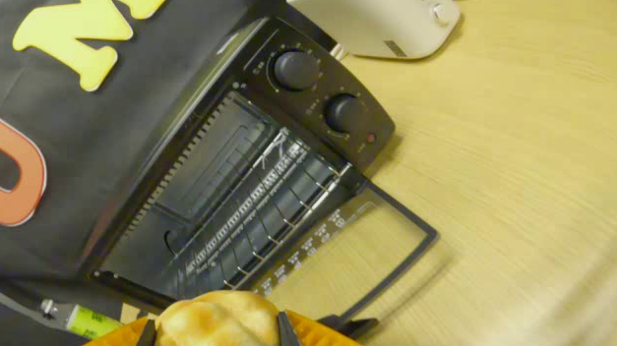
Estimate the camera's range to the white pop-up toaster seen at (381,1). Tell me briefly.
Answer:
About 0.289 m.
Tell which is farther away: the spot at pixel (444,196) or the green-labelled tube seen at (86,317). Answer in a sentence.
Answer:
The farther one is the green-labelled tube seen at (86,317).
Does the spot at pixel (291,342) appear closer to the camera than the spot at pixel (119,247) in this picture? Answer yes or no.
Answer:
Yes
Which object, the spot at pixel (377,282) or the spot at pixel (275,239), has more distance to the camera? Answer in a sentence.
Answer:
The spot at pixel (275,239) is further.
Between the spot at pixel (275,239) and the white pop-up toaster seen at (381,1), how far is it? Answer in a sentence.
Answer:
My estimate is 0.314 m.
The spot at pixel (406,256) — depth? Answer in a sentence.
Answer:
The camera is 0.255 m from the spot at pixel (406,256).
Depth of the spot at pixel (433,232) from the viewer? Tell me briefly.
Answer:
Somewhere near 0.246 m.
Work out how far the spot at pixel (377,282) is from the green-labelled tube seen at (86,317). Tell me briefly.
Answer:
About 0.467 m, straight-line.
